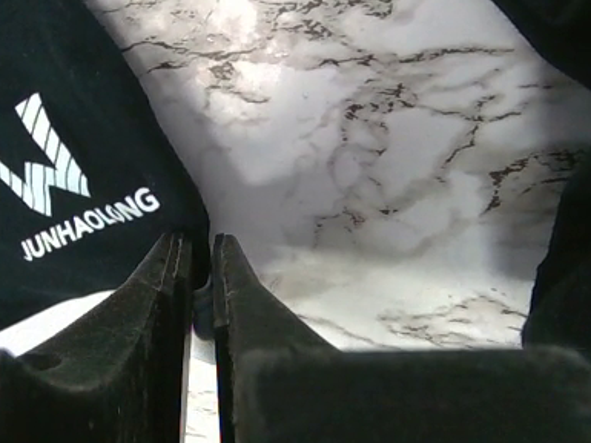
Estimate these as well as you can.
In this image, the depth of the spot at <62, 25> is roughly 13.0 centimeters.
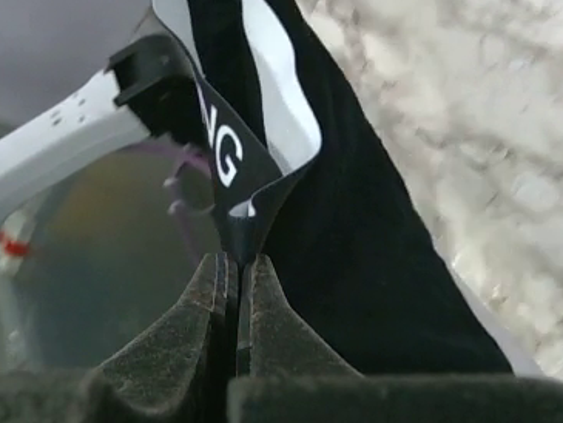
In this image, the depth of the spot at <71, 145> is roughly 54.8 centimeters.
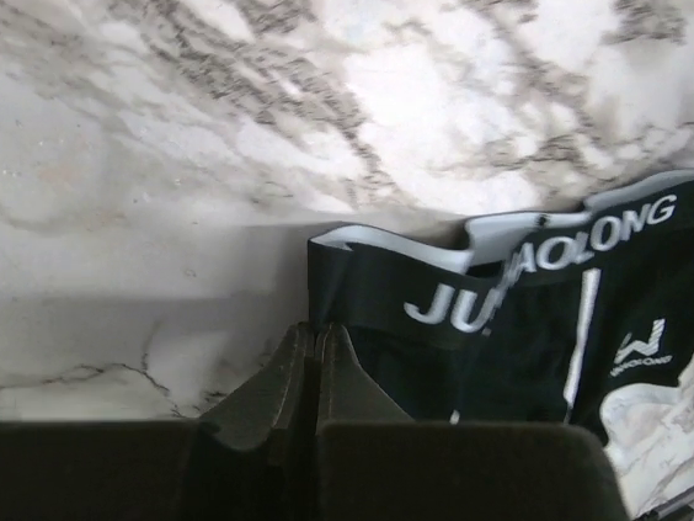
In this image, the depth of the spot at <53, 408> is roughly 13.3 centimeters.
